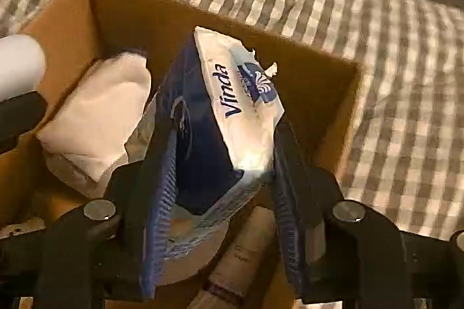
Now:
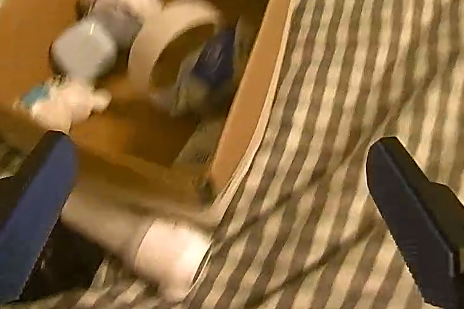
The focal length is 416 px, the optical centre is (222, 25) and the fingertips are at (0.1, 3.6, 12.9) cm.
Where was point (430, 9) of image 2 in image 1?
out of view
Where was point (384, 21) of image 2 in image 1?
[435, 187]
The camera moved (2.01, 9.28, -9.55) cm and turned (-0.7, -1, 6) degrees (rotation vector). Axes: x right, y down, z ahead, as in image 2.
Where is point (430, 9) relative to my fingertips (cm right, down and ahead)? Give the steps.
In image 1: out of view, so can't triangulate
Depth ≈ 32.0 cm
Right of the camera ≈ 17.7 cm
Down from the camera ≈ -1.3 cm
Offset = (right, down, depth) - fingertips = (17.7, -1.3, 32.0) - (0.1, 3.6, 12.9) = (17.6, -4.9, 19.1) cm
Between the fingers? no
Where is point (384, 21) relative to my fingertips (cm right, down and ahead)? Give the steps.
In image 1: (435, 187)
Lens distortion: too large to triangulate
Depth ≈ 33.0 cm
Right of the camera ≈ 13.6 cm
Down from the camera ≈ -0.3 cm
Offset = (right, down, depth) - fingertips = (13.6, -0.3, 33.0) - (0.1, 3.6, 12.9) = (13.5, -3.9, 20.1) cm
Between the fingers? no
